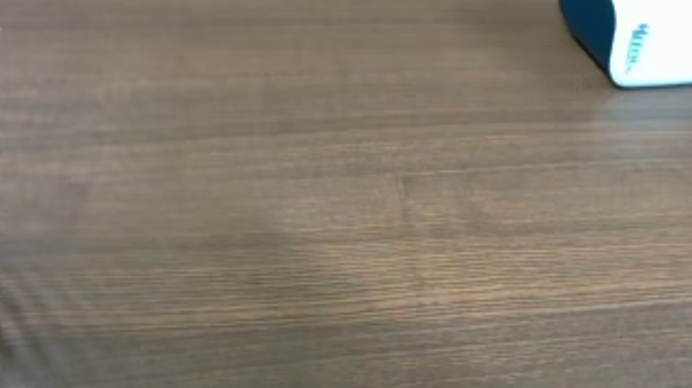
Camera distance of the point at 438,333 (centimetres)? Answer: about 30.3 cm
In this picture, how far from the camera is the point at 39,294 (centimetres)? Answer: about 31.7 cm
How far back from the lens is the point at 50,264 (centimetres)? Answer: about 33.1 cm
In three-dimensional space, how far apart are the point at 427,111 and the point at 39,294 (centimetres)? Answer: about 24.0 cm
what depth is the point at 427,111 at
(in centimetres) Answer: about 43.8 cm
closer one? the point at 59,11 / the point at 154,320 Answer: the point at 154,320
